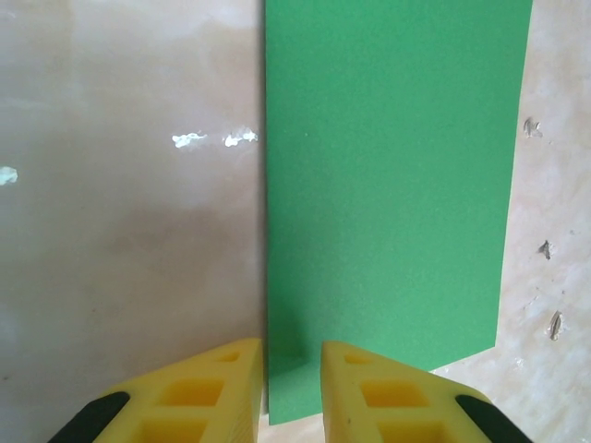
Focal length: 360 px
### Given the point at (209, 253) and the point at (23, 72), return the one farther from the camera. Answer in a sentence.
The point at (209, 253) is more distant.

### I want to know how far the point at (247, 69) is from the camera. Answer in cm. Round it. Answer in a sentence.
I'd estimate 8 centimeters.

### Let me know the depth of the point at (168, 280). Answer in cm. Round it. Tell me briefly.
Estimated at 8 centimeters.

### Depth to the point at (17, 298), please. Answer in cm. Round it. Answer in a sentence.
I'd say 7 centimeters.

